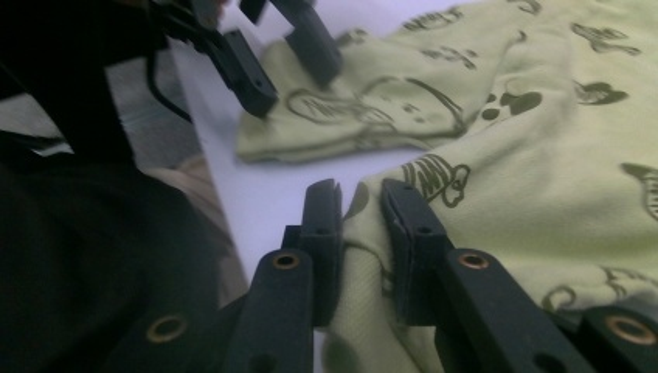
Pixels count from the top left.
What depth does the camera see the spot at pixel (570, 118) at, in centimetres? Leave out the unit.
16.8
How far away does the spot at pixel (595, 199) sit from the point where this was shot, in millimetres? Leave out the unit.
119
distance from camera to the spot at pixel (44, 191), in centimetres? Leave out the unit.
25.7
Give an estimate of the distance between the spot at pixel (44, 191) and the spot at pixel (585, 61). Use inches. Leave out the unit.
15.3
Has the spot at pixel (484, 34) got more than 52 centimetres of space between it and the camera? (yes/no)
No.
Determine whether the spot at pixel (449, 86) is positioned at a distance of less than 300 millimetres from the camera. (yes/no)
Yes.
